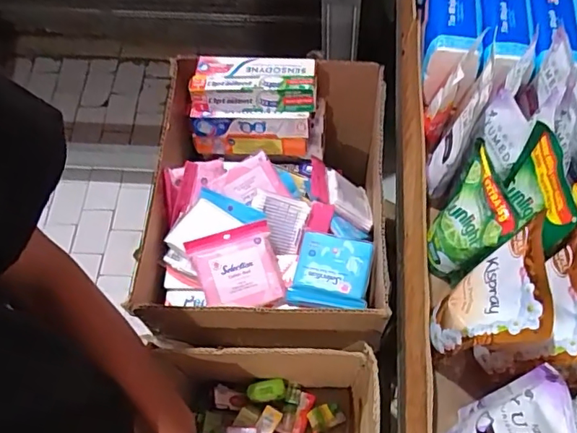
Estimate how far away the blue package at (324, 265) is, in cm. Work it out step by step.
Edges: (295, 267), (370, 277)
Actual size ≈ 9.5 cm
Size in pixels = √((370 - 295)² + (277 - 267)²) = 76 px
Focal length ≈ 500 px
Depth = focal length × actual size / size in pixels = 500 × 9.5 / 76 = 62.5 cm
